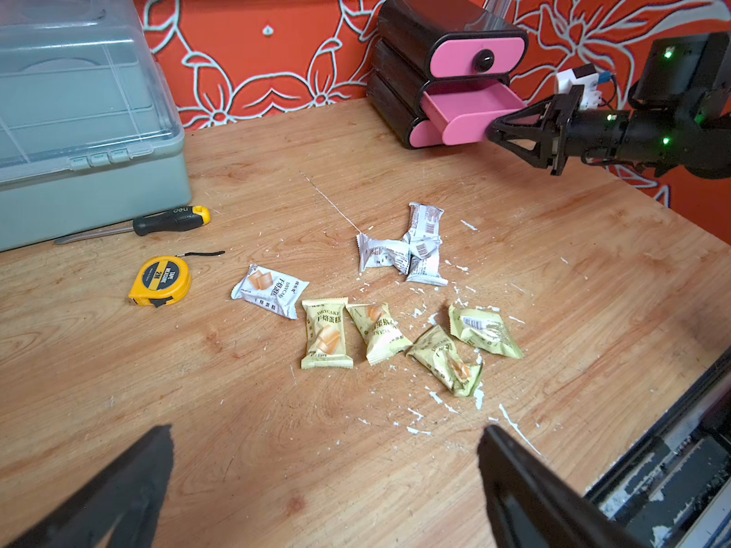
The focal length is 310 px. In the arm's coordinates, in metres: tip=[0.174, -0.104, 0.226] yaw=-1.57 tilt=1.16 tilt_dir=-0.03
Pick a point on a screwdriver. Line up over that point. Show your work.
Screwdriver: at (187, 218)
Going straight down, the gripper lands at: (302, 501)
Gap right in the picture: about -0.169 m
Gap up in the picture: about 0.291 m
Picture right, in the arm's axes = (cos(yaw), sin(yaw)) = (cos(-1.57), sin(-1.57)) = (0.001, -1.000)
Picture up, in the arm's axes = (-sin(yaw), cos(yaw)) = (1.000, 0.001)
Move = gap right * picture right + gap up * picture up = -0.169 * (0.001, -1.000) + 0.291 * (1.000, 0.001) = (0.291, 0.169) m
New position = tip + move = (0.174, -0.104) + (0.291, 0.169) = (0.465, 0.065) m
Distance to move = sqrt(0.291^2 + 0.169^2) = 0.337 m
Lined up before moving (within 0.02 m)? 0.337 >= 0.02, so no
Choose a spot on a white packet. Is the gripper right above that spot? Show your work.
White packet: at (267, 288)
Going straight down, the gripper lands at: (302, 501)
Gap right in the picture: about -0.050 m
Gap up in the picture: about 0.191 m
Picture right, in the arm's axes = (cos(yaw), sin(yaw)) = (cos(-1.57), sin(-1.57)) = (0.001, -1.000)
Picture up, in the arm's axes = (-sin(yaw), cos(yaw)) = (1.000, 0.001)
Move = gap right * picture right + gap up * picture up = -0.050 * (0.001, -1.000) + 0.191 * (1.000, 0.001) = (0.191, 0.050) m
New position = tip + move = (0.174, -0.104) + (0.191, 0.050) = (0.365, -0.054) m
Distance to move = sqrt(0.191^2 + 0.050^2) = 0.197 m
Lined up (within 0.02 m)? 0.197 >= 0.02, so no
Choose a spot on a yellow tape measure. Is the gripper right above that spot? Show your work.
Yellow tape measure: at (163, 282)
Going straight down, the gripper lands at: (302, 501)
Gap right in the picture: about -0.169 m
Gap up in the picture: about 0.190 m
Picture right, in the arm's axes = (cos(yaw), sin(yaw)) = (cos(-1.57), sin(-1.57)) = (0.001, -1.000)
Picture up, in the arm's axes = (-sin(yaw), cos(yaw)) = (1.000, 0.001)
Move = gap right * picture right + gap up * picture up = -0.169 * (0.001, -1.000) + 0.190 * (1.000, 0.001) = (0.190, 0.169) m
New position = tip + move = (0.174, -0.104) + (0.190, 0.169) = (0.364, 0.065) m
Distance to move = sqrt(0.190^2 + 0.169^2) = 0.254 m
Lined up (within 0.02 m)? 0.254 >= 0.02, so no
